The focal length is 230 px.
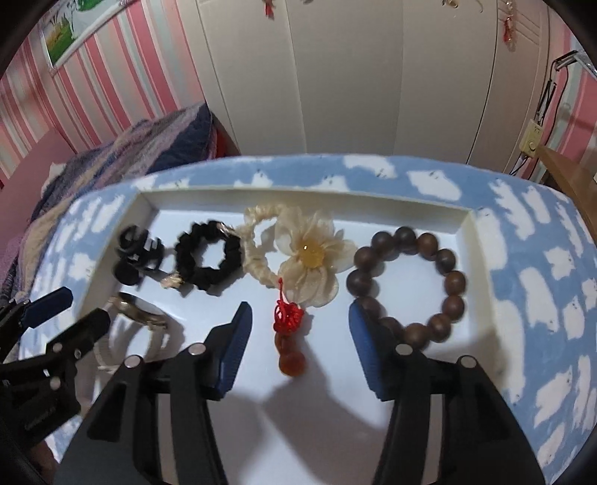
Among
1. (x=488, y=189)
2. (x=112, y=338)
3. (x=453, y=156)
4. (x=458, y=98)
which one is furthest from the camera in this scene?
(x=453, y=156)

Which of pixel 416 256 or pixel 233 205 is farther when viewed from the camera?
pixel 233 205

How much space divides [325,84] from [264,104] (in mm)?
257

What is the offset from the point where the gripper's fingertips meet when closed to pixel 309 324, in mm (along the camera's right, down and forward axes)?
(6, 18, 21)

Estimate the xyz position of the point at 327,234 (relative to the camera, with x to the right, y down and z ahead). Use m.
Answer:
(0.020, -0.008, 0.161)

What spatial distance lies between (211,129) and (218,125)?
7.6 cm

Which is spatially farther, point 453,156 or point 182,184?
point 453,156

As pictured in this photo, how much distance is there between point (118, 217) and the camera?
237 mm

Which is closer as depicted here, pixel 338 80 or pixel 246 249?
pixel 246 249

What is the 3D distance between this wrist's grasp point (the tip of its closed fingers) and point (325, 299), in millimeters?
33

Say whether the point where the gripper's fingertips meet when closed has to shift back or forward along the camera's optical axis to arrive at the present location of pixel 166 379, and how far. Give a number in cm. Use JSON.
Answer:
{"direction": "back", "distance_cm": 6.7}

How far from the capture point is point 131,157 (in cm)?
81.0

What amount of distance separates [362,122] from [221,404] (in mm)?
988

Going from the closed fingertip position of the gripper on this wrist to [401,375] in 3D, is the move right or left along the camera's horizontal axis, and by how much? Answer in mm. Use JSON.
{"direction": "right", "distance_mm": 34}

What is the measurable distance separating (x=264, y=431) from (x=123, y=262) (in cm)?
17.8

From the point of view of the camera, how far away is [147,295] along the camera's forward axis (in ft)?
0.57

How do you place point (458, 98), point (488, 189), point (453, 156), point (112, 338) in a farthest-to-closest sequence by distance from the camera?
point (453, 156)
point (458, 98)
point (488, 189)
point (112, 338)

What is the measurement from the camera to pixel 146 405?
0.05m

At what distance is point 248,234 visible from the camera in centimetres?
17.0

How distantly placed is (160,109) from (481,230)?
196.7cm

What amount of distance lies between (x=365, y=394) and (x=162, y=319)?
0.15 m

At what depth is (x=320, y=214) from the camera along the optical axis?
0.16m

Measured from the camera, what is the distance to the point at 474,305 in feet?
0.42

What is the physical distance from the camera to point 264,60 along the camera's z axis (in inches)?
24.99

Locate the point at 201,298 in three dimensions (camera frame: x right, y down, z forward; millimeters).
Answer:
(-77, 42, 168)

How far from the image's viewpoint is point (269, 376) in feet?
0.44

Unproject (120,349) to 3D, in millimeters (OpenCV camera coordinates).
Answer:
(-162, 94, 146)
